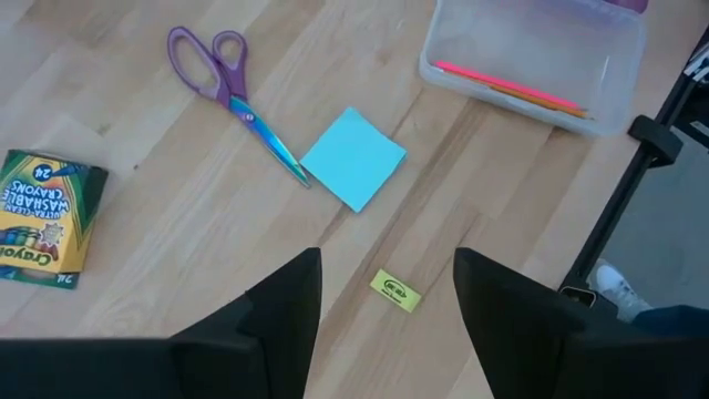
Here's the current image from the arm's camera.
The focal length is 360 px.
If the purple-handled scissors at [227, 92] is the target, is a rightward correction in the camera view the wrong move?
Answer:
Yes
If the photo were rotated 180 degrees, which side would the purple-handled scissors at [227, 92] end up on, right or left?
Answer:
Right
